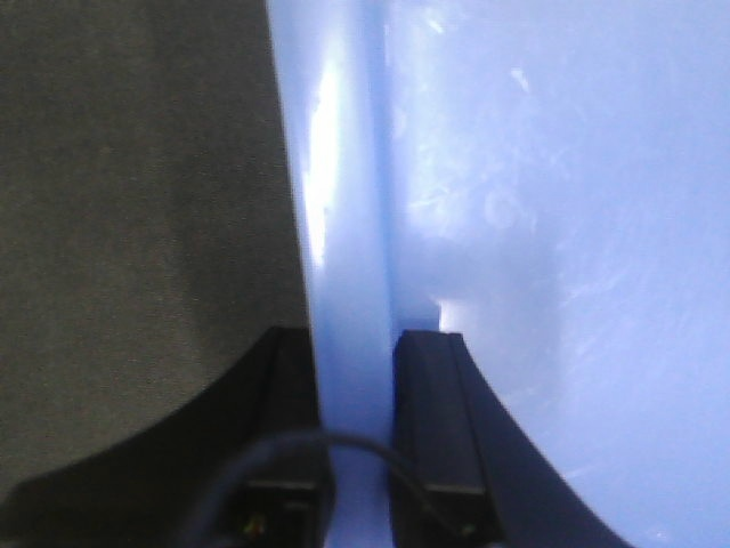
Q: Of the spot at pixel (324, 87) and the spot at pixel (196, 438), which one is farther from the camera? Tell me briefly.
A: Looks like the spot at pixel (324, 87).
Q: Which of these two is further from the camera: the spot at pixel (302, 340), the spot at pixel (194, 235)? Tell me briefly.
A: The spot at pixel (194, 235).
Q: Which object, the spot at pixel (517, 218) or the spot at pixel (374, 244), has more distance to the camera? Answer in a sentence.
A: My answer is the spot at pixel (517, 218).
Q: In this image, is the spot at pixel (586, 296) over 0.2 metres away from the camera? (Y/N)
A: N
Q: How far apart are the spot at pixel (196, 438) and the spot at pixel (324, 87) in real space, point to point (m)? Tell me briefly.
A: Looks like 0.061 metres.
